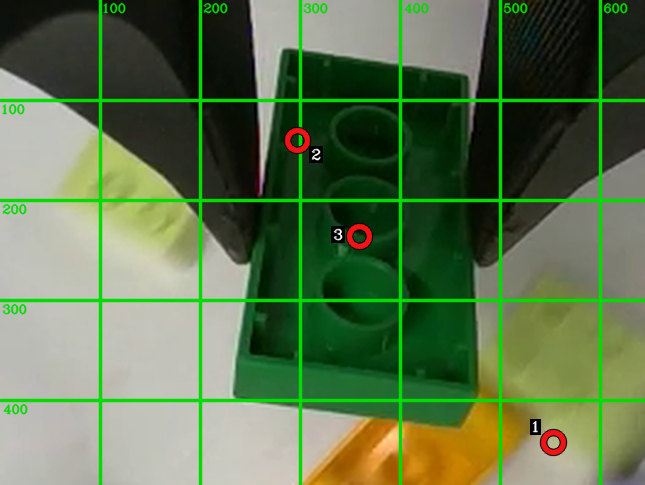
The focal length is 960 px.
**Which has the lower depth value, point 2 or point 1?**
point 2

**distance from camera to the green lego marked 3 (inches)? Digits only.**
5.5

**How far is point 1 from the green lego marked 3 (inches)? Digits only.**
5.3

